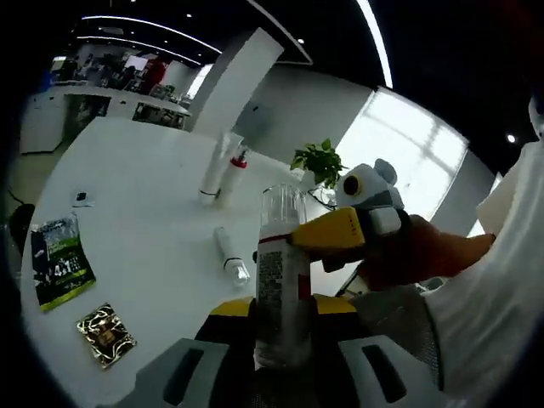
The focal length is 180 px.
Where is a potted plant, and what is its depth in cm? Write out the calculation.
Position in the image: (320, 159)
Edge pixels: (302, 149), (339, 171)
Size in the image = sqrt((339 - 302)^2 + (171 - 149)^2) = 43 px
True size: about 29.8 cm
Distance = focal length * true size / size in the image = 180 * 29.8 / 43 = 124.7 cm
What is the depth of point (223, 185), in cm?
41.4
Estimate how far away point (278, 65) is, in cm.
287.3
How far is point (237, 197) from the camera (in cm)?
54.4
